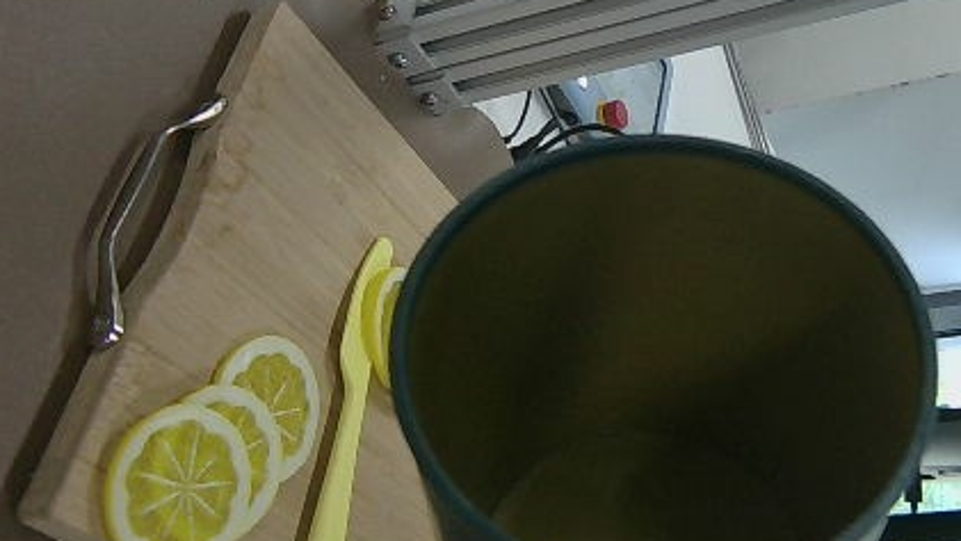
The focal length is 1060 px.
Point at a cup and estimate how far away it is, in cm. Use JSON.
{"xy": [658, 533], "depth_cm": 20.8}
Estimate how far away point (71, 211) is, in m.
0.378
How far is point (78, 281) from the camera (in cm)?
37.6
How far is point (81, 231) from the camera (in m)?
0.381
